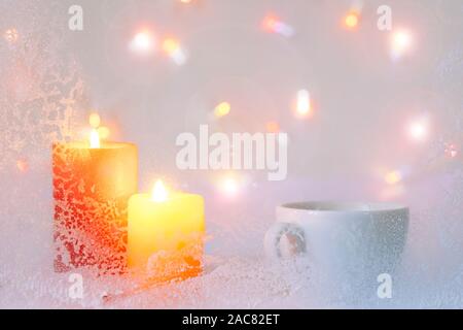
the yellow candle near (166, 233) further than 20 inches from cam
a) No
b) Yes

b) Yes

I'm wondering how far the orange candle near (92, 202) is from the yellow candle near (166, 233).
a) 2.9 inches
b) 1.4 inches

a) 2.9 inches

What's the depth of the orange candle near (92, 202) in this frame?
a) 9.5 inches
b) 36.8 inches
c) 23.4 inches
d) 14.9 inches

b) 36.8 inches

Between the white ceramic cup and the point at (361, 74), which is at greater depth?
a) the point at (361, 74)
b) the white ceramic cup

a) the point at (361, 74)

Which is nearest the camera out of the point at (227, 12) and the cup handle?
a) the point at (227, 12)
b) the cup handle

b) the cup handle

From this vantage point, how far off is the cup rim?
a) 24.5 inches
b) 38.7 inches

b) 38.7 inches

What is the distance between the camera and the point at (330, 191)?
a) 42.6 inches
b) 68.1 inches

a) 42.6 inches

